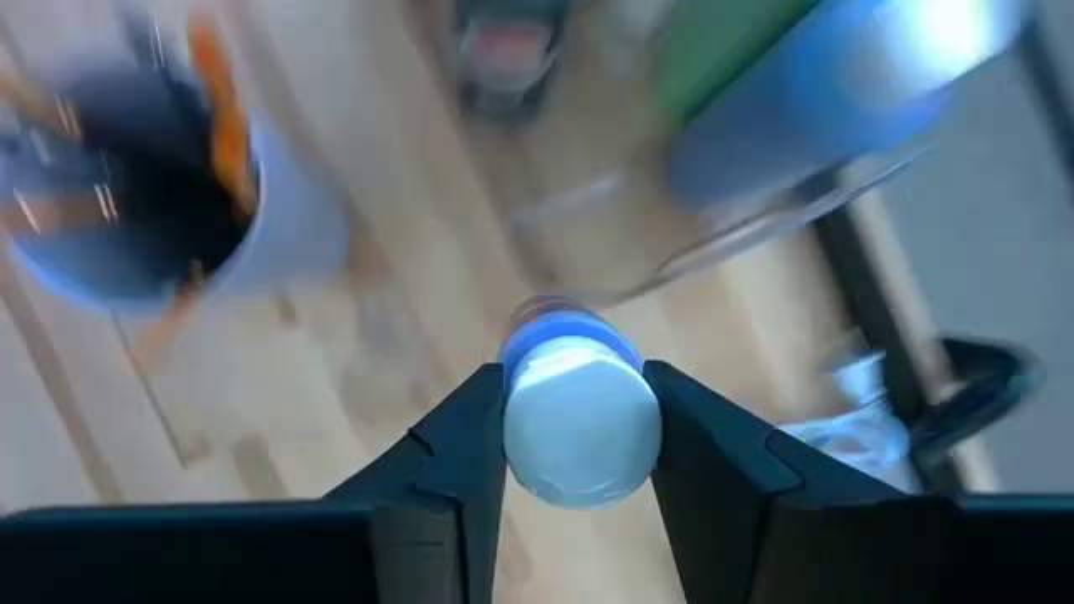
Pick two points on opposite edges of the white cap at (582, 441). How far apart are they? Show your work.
True span ≈ 2.9 cm
Edges: (582, 338), (582, 509)
Span in pixels = 509 − 338 = 171 px
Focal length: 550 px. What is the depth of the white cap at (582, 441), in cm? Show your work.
Depth = focal length × true span / span in pixels = 550 × 2.9 / 171 = 9.3 cm
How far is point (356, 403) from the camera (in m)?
0.289
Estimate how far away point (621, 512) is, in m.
0.301
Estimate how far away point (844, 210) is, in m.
0.293
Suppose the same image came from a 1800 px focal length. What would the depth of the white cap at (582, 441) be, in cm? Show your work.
Depth = focal length × true span / span in pixels = 1800 × 2.9 / 171 = 30.5 cm
